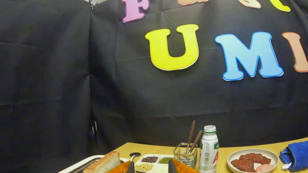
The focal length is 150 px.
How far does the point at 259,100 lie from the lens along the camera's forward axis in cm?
60.6

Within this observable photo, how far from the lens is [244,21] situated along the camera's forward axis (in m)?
0.670

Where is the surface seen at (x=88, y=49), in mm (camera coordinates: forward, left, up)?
(1049, 513, 350)

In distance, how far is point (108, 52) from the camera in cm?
99.2

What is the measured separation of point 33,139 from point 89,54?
0.821 metres

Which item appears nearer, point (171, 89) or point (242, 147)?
point (242, 147)

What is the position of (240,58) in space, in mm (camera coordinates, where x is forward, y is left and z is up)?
(675, -460, 186)

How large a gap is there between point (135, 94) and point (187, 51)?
418 mm

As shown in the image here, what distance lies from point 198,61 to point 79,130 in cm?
90.7

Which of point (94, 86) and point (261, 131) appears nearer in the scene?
point (261, 131)

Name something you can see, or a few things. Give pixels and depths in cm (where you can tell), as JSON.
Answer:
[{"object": "rolled blue towel", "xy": [303, 155]}, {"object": "white bottle", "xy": [208, 151], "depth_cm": 37.0}]

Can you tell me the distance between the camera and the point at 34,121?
1.909 feet

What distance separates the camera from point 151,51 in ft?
2.909

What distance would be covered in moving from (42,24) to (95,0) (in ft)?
2.745

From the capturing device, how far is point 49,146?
62.2cm

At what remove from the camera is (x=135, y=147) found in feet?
2.292

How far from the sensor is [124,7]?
1.046 meters
